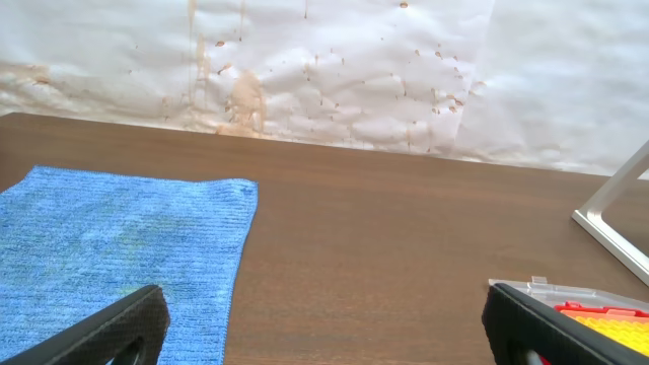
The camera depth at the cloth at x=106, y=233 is 350 millimeters.
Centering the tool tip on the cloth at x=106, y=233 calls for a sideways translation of 240 millimeters left.
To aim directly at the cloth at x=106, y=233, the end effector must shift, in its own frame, down.
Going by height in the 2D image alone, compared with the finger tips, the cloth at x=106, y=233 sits higher.
